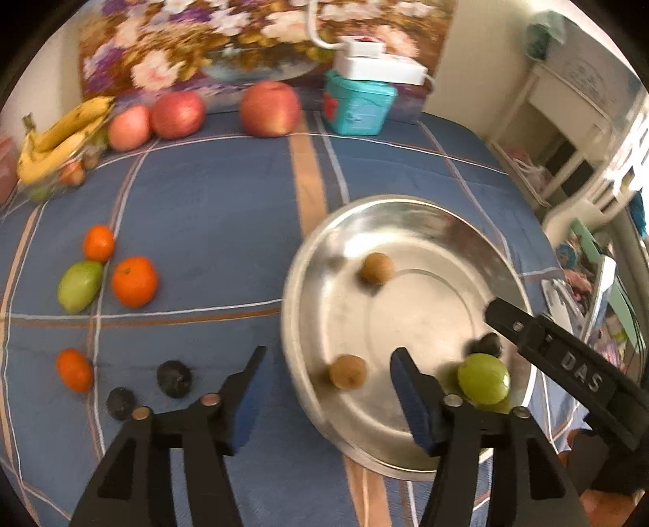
**in the picture how much farther away the teal box @ [358, 106] is than the steel bowl @ [406, 211]
[A] 4.0cm
[B] 2.5cm**
A

**Estimate depth: the dark plum @ [488, 345].
[A] 17.9cm
[B] 5.4cm
[C] 9.8cm**
A

**Range to the green fruit @ [483, 378]?
[A] 39.0cm
[B] 24.4cm
[C] 15.3cm**
C

**How far back from the lens is pixel [286, 437]?
[A] 23.9cm
[B] 14.3cm**
B

**Can you tell me whether pixel [350, 268] or pixel [304, 327] is closer to the camera?
[A] pixel [304, 327]
[B] pixel [350, 268]**
A

**Estimate depth: pixel [366, 309].
[A] 19.3cm
[B] 12.3cm**
A

**From where this photo was taken, how far away is pixel [232, 286]?
[A] 18.0cm
[B] 8.3cm**
A

**Camera distance of pixel [313, 304]?
[A] 33.2cm
[B] 17.2cm
[C] 63.9cm**
B

